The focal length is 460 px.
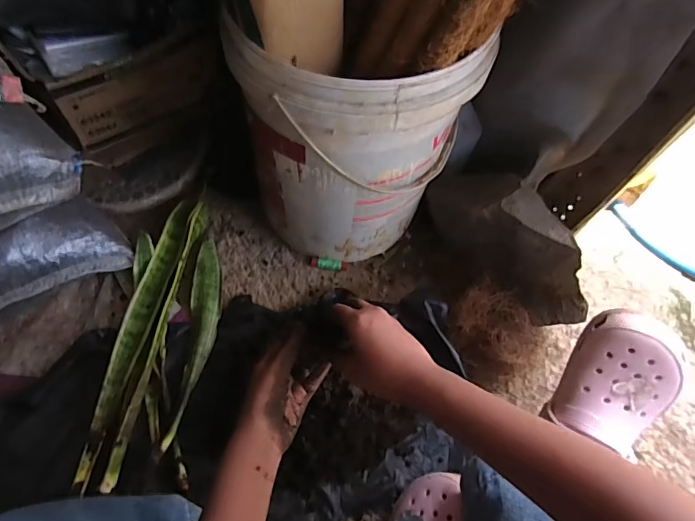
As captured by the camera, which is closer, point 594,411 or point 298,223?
point 594,411

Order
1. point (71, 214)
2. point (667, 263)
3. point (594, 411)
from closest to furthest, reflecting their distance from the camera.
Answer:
point (594, 411), point (71, 214), point (667, 263)

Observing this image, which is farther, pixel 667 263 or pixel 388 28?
pixel 667 263

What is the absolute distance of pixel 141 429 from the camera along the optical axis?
57.6 centimetres

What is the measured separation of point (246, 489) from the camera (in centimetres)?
39.4

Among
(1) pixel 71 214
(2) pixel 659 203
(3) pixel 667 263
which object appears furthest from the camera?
(2) pixel 659 203

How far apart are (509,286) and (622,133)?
235mm

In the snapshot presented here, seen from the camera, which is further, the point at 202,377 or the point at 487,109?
the point at 487,109

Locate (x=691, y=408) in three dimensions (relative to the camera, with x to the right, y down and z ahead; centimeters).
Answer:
(47.7, 20.8, 68.0)

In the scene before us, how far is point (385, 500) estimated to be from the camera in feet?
1.909

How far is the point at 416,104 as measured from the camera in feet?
1.486

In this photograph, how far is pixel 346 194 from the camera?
1.886 feet

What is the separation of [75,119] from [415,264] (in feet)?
1.837

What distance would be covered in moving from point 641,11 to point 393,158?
262 mm

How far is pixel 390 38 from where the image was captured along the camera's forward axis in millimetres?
447

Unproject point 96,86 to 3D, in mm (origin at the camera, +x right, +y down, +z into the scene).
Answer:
(-359, -249, 624)

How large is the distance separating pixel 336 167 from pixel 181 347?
0.341 metres

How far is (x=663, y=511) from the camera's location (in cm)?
26.8

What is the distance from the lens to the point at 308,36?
0.440m

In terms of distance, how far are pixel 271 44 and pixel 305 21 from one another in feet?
0.129

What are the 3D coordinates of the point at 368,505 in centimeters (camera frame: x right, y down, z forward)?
(2.5, 30.8, 57.8)

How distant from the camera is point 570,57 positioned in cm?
54.4

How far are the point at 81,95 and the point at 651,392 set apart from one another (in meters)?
0.798
